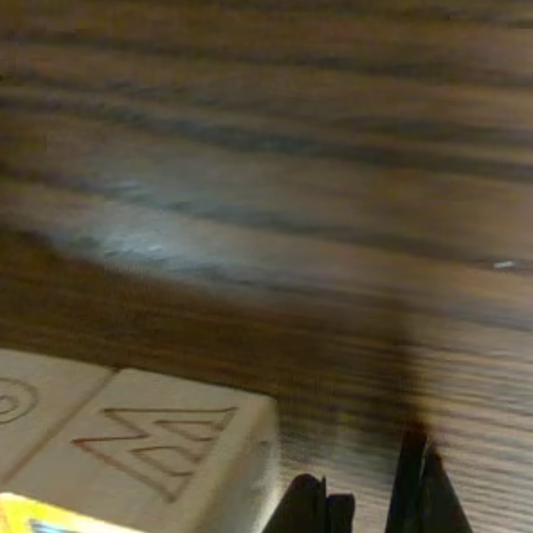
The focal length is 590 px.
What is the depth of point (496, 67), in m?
0.065
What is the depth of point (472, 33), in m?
0.064
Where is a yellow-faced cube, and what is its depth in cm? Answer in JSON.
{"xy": [137, 503], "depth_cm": 7.9}
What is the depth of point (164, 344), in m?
0.099
